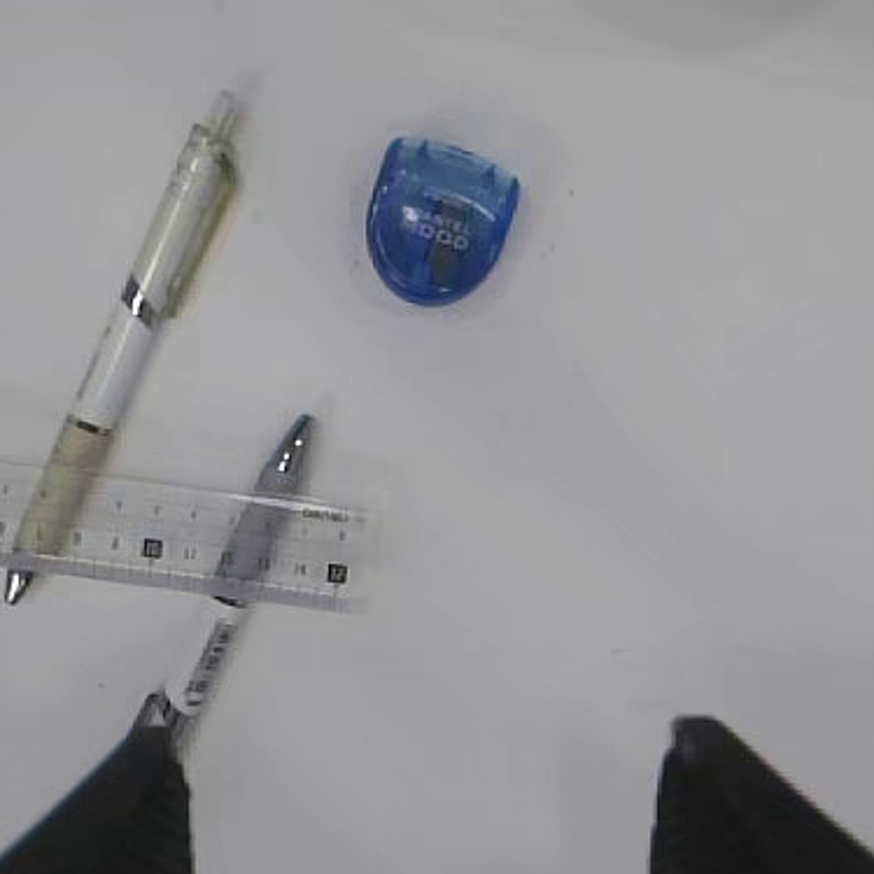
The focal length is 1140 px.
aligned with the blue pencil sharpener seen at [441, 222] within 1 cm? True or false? false
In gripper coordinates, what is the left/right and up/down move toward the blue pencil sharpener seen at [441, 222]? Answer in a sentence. It's 1.0 cm right and 2.1 cm up in the gripper's frame.
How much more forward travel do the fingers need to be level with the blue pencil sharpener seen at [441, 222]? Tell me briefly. About 19.5 cm along the axis.
